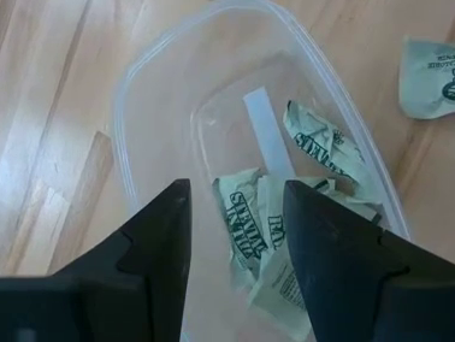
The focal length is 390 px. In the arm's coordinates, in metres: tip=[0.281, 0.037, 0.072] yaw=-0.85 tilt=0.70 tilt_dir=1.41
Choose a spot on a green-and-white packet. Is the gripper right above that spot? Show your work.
Green-and-white packet: pixel (315, 135)
Going straight down, the gripper lands at: (305, 196)
Gap right in the image: about 0.013 m
Gap up in the image: about 0.022 m
Image right, in the arm's axes = (cos(yaw), sin(yaw)) = (cos(-0.85), sin(-0.85)) = (0.660, -0.751)
Image up, in the arm's axes = (-sin(yaw), cos(yaw)) = (0.751, 0.660)
Move = gap right * image right + gap up * image up = 0.013 * (0.660, -0.751) + 0.022 * (0.751, 0.660) = (0.025, 0.005) m
New position = tip + move = (0.281, 0.037) + (0.025, 0.005) = (0.306, 0.042) m
Length of the move = sqrt(0.025^2 + 0.005^2) = 0.025 m
Lined up (within 0.02 m)? 0.025 >= 0.02, so no
